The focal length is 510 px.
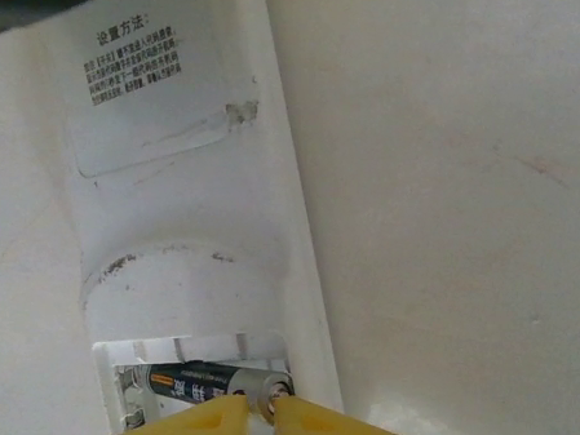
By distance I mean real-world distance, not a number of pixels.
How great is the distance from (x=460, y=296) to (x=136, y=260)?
6.6 cm

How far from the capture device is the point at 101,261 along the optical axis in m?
0.112

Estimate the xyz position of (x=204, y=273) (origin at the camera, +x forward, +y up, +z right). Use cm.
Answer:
(10.0, -1.1, -1.7)

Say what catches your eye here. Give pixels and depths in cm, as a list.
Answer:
- white table (464, 186): 9.8 cm
- battery (204, 381): 10.6 cm

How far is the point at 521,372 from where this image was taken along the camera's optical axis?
98 mm

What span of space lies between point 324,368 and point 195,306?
3.0 centimetres

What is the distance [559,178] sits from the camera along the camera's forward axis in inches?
3.61

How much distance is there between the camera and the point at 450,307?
10.2 cm

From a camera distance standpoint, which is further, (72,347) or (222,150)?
(72,347)

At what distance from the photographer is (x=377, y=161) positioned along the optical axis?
103mm

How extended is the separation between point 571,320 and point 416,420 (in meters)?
0.037

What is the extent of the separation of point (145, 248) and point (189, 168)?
2.0cm

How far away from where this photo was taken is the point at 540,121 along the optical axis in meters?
0.092

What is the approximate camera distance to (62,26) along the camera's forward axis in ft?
0.356

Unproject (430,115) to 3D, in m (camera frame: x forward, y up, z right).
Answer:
(0.098, 0.019, 0.026)

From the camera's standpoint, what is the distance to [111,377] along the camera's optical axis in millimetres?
116

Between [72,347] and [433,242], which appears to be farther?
[72,347]
